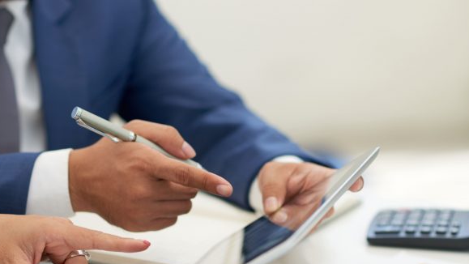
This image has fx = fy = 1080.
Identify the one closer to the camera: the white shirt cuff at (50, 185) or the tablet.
tablet
